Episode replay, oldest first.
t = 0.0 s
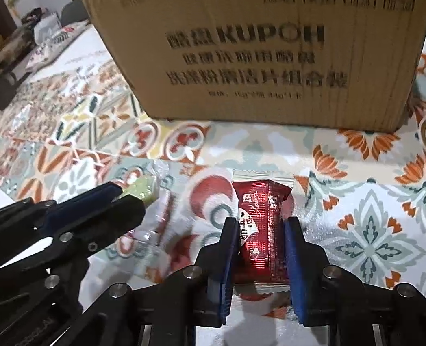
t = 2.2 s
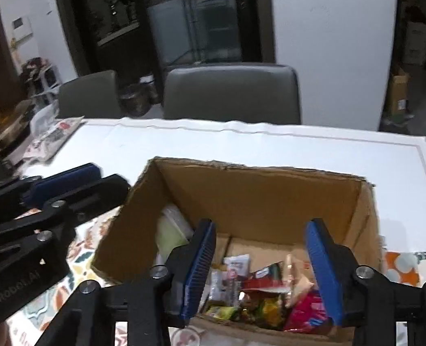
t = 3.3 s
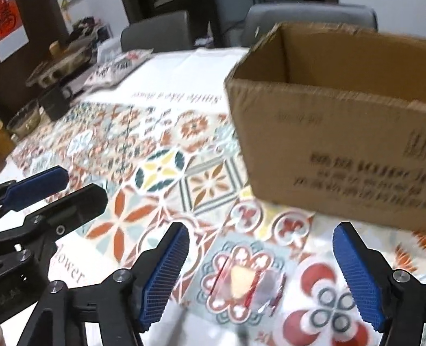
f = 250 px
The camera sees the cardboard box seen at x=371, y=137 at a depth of 0.140 m.
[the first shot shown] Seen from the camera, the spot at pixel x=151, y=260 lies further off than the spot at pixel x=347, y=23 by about 0.071 m.
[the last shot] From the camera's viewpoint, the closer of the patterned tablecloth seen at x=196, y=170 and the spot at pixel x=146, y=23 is the patterned tablecloth seen at x=196, y=170.
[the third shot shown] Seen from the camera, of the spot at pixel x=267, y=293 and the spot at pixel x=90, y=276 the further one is the spot at pixel x=90, y=276.
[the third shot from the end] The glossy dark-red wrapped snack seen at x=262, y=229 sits 0.106 m from the camera.
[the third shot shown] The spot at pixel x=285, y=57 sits 0.269 m from the camera.
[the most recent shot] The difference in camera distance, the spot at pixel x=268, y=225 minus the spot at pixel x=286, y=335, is 0.079 m.
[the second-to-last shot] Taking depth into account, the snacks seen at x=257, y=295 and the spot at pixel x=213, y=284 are 0.060 m apart.
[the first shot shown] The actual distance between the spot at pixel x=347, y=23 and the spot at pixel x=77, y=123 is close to 0.335 m.
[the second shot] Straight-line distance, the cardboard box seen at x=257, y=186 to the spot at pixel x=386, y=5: 1.136 m.
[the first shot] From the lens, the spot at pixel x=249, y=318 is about 0.132 m away.
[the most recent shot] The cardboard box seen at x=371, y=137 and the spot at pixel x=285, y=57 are 0.176 m apart.
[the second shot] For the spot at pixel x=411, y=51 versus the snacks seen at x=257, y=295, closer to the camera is the snacks seen at x=257, y=295.
